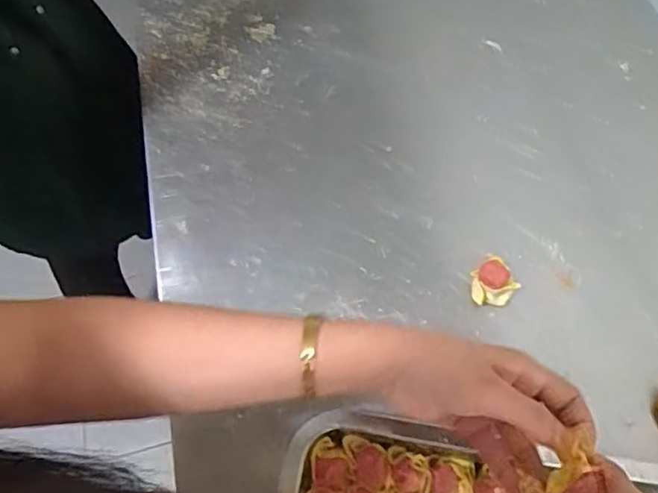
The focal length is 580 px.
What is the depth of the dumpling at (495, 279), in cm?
51.9
